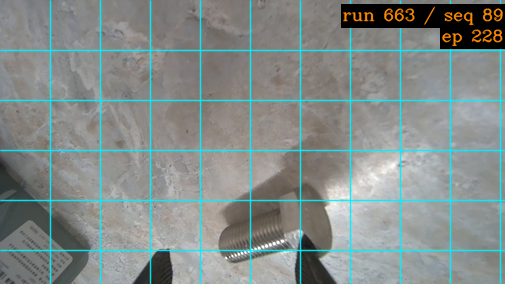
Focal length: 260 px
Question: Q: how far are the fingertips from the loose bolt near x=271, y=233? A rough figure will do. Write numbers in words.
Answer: Two centimetres

